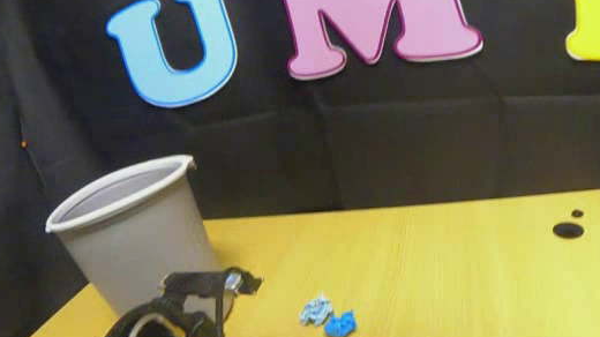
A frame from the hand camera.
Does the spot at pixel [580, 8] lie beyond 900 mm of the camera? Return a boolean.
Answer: False
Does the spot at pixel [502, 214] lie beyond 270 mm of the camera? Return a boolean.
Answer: True
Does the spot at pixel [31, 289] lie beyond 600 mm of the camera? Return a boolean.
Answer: True
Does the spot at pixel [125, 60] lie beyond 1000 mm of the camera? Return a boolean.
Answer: False
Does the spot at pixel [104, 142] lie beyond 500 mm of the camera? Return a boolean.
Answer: True
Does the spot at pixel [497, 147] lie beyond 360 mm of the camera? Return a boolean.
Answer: True
